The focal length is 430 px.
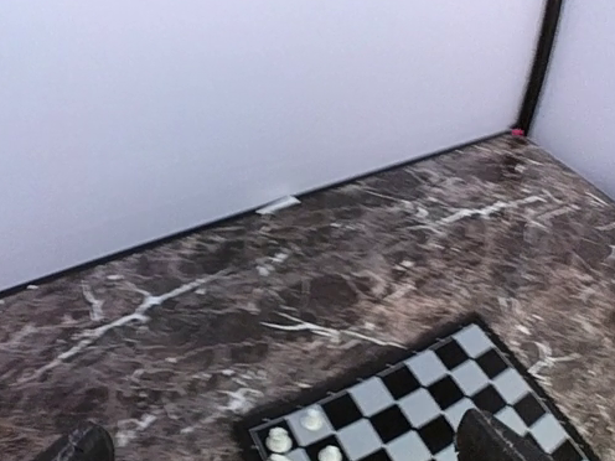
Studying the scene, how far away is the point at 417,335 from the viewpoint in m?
0.44

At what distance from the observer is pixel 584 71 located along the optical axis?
67.0cm

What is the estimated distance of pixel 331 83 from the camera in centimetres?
55.2

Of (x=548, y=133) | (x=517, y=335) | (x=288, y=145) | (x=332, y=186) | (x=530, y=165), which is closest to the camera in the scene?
(x=517, y=335)

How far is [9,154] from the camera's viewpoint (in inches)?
15.19

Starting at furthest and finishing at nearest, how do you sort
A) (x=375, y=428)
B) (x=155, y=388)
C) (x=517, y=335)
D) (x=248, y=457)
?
(x=517, y=335) > (x=155, y=388) > (x=375, y=428) > (x=248, y=457)

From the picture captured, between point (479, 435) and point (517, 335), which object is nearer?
point (479, 435)

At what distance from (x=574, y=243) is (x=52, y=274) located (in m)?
0.74

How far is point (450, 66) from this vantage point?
0.64m

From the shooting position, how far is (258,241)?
1.770 feet

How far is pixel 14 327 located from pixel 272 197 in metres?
0.40

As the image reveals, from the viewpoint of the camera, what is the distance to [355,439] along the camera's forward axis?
0.34 metres

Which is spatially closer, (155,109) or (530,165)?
(155,109)

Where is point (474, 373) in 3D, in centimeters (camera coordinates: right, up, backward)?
(16.6, -14.1, -38.4)

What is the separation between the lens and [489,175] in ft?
2.20

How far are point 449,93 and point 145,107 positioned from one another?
49.6 cm

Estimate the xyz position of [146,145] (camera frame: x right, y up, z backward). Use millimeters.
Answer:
(-189, 100, -471)

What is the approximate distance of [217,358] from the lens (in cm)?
41.0

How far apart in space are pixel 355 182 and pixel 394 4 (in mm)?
271

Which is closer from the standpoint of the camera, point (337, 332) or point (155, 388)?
point (155, 388)

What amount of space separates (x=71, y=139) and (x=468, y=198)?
55.0 cm

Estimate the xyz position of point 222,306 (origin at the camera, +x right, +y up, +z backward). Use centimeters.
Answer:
(-9.3, -8.5, -46.0)

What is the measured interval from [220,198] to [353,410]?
33.9 centimetres
